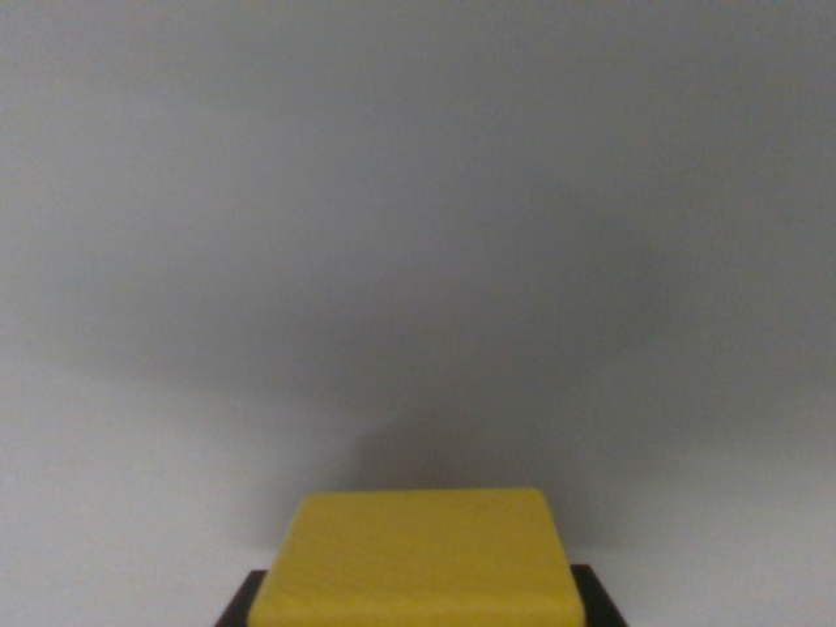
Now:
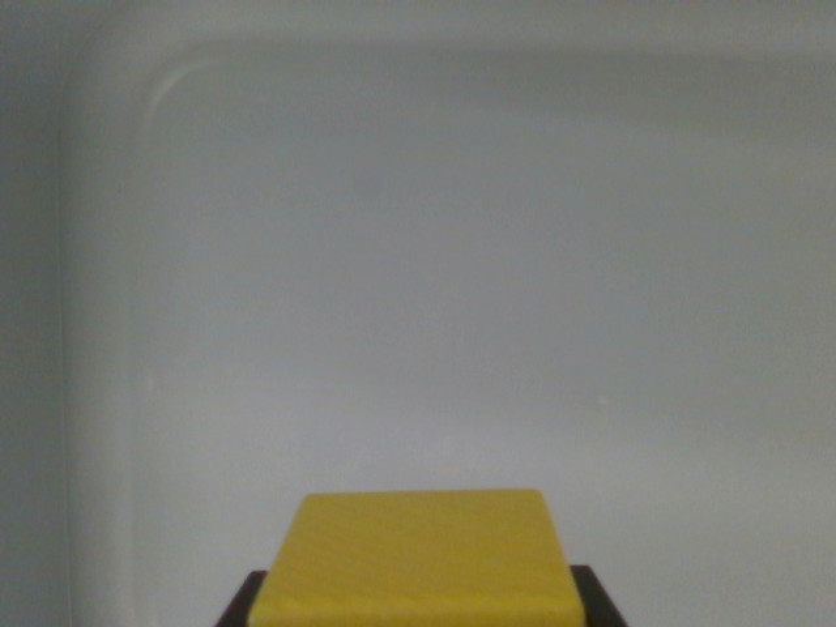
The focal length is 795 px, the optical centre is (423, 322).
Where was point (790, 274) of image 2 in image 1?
out of view
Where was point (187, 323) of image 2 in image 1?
out of view
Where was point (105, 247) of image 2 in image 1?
out of view
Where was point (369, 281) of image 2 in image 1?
[275, 303]
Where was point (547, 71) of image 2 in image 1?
out of view
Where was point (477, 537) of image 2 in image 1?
moved
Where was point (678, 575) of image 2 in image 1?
out of view
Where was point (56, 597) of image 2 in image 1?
out of view
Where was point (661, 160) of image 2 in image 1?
out of view
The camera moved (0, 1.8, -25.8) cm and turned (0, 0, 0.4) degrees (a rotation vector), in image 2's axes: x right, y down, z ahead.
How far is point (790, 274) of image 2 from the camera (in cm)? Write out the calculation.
Same point in image 1: out of view, so can't triangulate
Estimated depth ≈ 40.7 cm
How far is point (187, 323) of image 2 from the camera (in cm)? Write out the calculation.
Same point in image 1: out of view, so can't triangulate
Estimated depth ≈ 41.4 cm
